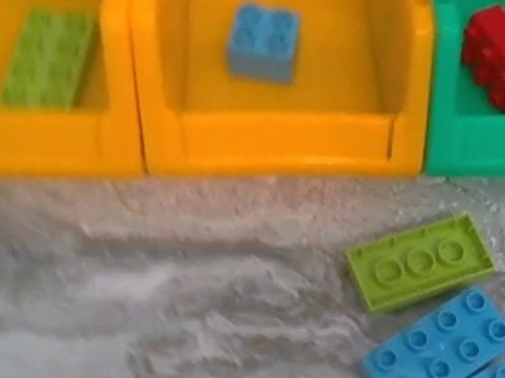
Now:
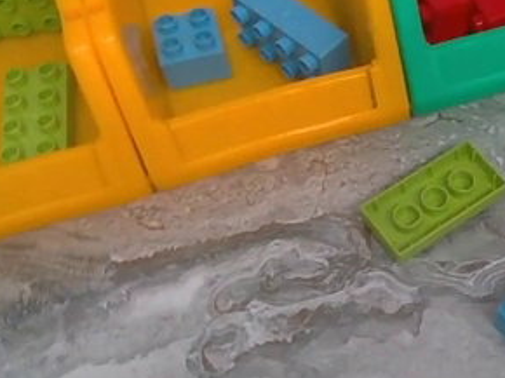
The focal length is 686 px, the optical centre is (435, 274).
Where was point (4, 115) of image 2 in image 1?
[15, 53]
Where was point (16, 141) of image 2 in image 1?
[20, 84]
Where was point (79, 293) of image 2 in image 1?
[38, 255]
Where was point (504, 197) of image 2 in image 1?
[487, 278]
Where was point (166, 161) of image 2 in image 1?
[167, 150]
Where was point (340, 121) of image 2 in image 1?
[350, 161]
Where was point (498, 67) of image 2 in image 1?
out of view
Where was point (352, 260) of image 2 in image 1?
[323, 299]
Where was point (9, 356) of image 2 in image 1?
out of view
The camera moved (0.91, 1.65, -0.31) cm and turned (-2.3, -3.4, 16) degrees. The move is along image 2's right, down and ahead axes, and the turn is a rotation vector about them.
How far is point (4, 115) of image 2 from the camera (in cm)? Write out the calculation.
Match in image 1: (15, 53)
Lens distortion: too large to triangulate
Estimated depth ≈ 33.2 cm
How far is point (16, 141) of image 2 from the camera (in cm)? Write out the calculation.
Match in image 1: (20, 84)
Lens distortion: too large to triangulate
Estimated depth ≈ 32.6 cm
